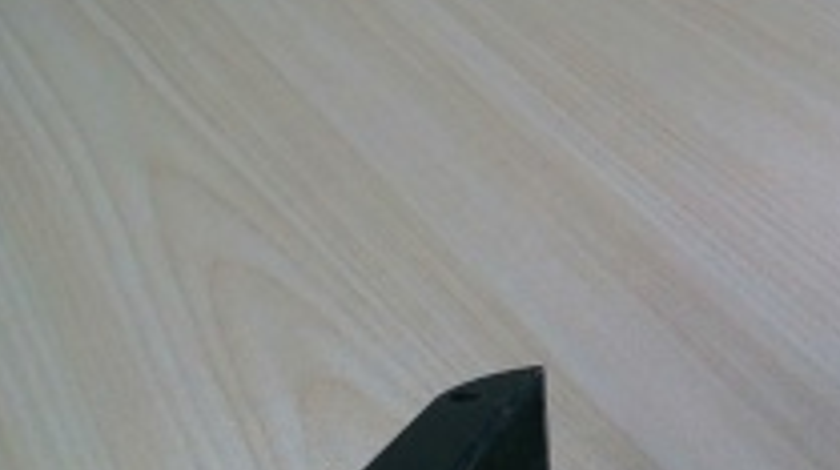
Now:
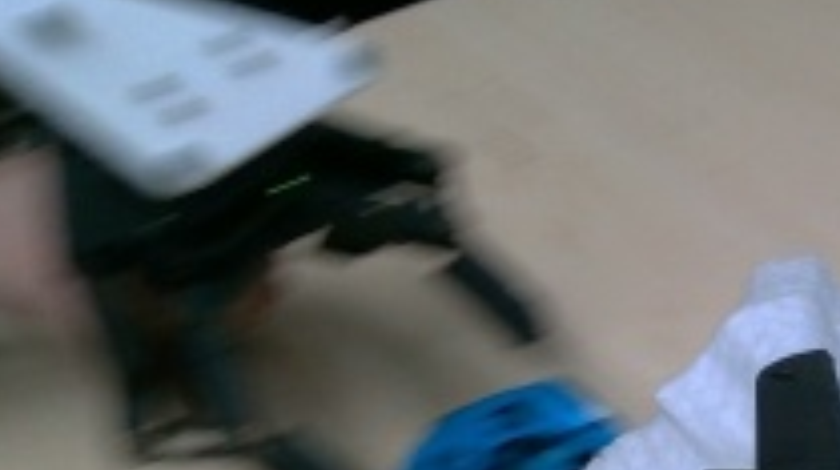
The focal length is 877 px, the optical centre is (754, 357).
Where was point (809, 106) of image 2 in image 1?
out of view
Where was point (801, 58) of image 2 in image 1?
out of view
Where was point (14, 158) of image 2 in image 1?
out of view
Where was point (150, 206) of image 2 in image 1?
out of view
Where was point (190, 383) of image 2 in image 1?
out of view
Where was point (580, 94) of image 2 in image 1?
out of view
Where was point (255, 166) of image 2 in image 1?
out of view
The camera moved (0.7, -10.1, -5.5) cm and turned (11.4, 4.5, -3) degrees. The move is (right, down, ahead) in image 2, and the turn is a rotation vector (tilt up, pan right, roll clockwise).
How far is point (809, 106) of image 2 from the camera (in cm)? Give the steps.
Same point in image 1: out of view, so can't triangulate
Depth by eye ~ 46.3 cm
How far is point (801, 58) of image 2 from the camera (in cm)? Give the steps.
Same point in image 1: out of view, so can't triangulate
Depth by eye ~ 49.8 cm
